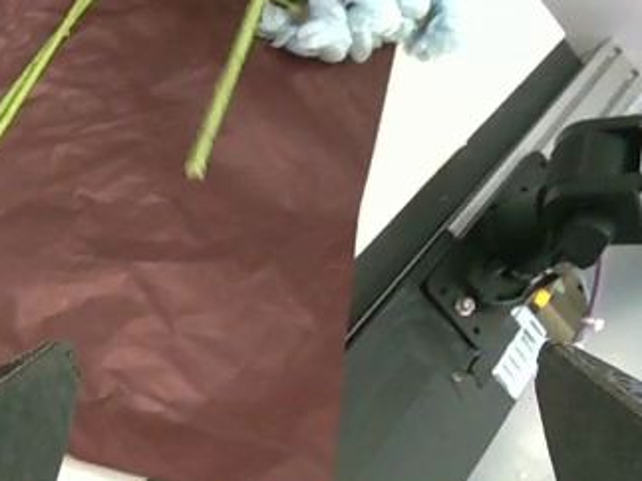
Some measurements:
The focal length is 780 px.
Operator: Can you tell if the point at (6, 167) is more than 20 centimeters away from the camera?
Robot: yep
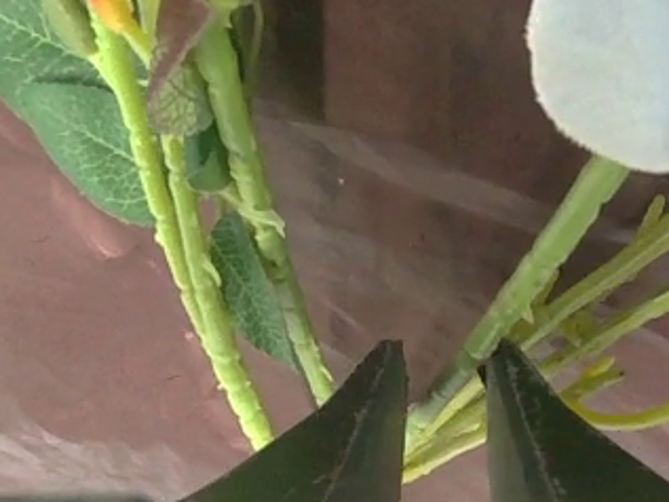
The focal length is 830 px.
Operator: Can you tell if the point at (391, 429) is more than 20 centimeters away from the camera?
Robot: nope
